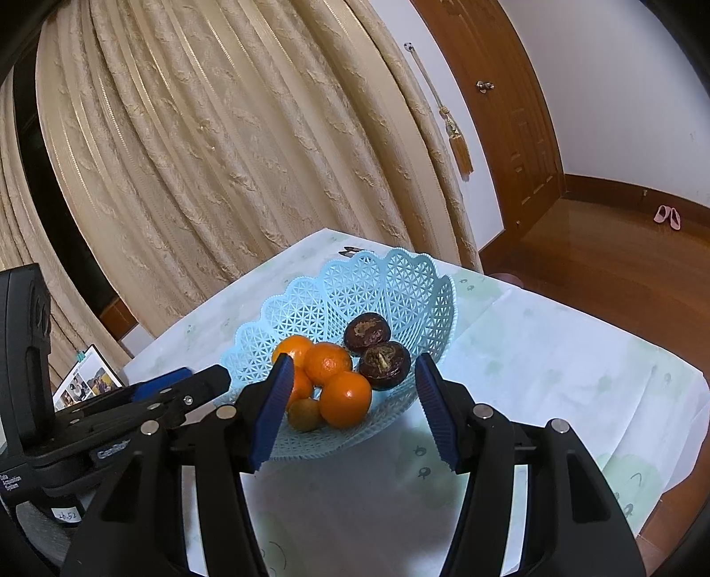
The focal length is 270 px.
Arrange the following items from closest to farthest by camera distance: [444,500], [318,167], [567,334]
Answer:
[444,500]
[567,334]
[318,167]

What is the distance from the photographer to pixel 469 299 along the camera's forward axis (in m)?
0.24

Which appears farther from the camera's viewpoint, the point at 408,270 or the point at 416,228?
the point at 416,228

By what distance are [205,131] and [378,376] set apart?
76.0 centimetres

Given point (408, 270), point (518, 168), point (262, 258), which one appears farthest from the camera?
point (518, 168)

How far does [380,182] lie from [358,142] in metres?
0.15

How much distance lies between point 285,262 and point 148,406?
1.593 ft

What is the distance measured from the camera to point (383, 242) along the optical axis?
971 mm

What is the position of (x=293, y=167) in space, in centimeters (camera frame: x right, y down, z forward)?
(-18.5, -39.2, 79.1)

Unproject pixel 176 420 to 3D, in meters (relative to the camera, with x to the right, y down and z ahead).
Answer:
(-0.088, 0.065, 0.105)

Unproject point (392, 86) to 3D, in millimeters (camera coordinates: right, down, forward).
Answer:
(135, -685, 720)

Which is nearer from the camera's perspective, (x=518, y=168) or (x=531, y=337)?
(x=531, y=337)

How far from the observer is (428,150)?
84.1 cm

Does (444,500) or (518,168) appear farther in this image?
(518,168)

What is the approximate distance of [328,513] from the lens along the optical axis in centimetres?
13.1

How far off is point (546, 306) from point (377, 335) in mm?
147

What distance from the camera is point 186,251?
0.73 m

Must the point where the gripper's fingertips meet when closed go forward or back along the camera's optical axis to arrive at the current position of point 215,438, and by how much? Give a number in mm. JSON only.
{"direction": "back", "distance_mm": 66}

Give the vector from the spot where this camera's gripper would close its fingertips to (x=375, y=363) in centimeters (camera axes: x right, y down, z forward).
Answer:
(1.6, 1.6, 6.3)

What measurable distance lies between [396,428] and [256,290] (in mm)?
418

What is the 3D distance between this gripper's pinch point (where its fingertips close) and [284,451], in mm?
83

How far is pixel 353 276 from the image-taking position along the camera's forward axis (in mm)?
290

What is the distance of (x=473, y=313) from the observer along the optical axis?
22.2 cm

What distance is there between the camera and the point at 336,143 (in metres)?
0.78

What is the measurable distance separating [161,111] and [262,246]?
580mm

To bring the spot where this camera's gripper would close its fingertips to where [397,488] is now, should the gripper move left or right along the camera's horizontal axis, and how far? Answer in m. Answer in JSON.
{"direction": "right", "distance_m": 0.026}

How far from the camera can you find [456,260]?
1036 millimetres
